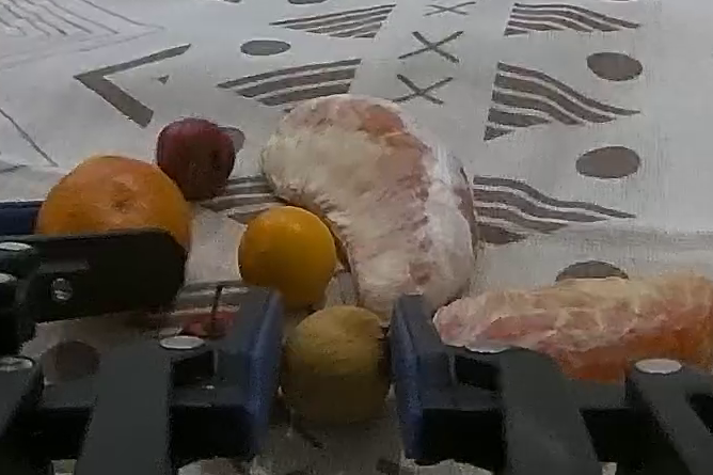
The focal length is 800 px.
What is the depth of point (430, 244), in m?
0.190
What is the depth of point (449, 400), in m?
0.094
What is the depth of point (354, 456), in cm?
15.9
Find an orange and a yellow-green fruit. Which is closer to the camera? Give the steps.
Orange: pixel (104, 193), depth ≈ 18.8 cm
Yellow-green fruit: pixel (334, 377), depth ≈ 13.2 cm
Depths: 13.2 < 18.8
Closer to the camera: yellow-green fruit
